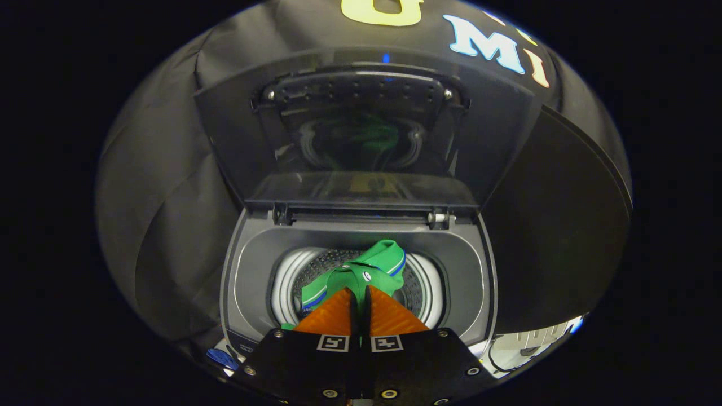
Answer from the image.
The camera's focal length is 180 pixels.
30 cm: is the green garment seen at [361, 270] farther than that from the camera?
No.
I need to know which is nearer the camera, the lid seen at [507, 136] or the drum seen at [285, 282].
It looks like the lid is nearer.
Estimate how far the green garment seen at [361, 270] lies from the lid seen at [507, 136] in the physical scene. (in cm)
I'd say 21.5 cm.
